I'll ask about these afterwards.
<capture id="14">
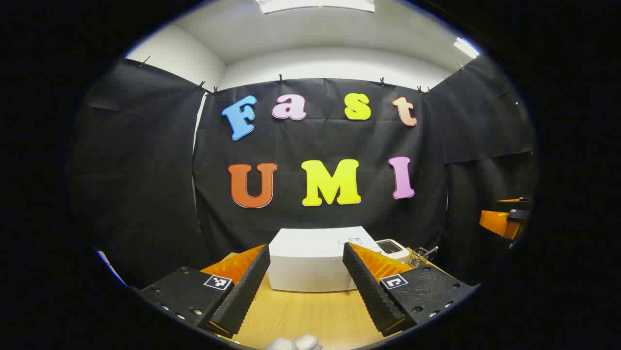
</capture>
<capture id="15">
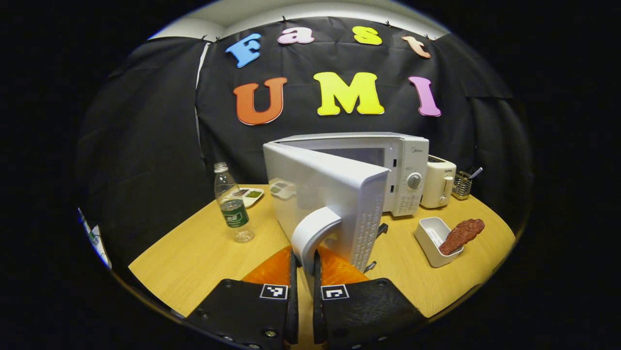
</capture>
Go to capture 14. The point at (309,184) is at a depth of 88.0 cm.
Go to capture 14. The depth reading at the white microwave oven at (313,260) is 41.4 cm.
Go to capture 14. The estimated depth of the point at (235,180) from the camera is 85.2 cm.
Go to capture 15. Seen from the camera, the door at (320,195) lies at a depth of 13.6 cm.
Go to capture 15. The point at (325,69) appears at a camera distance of 63.3 cm.
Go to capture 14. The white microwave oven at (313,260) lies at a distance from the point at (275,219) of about 47.9 cm.
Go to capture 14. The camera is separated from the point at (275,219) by 84.8 cm.
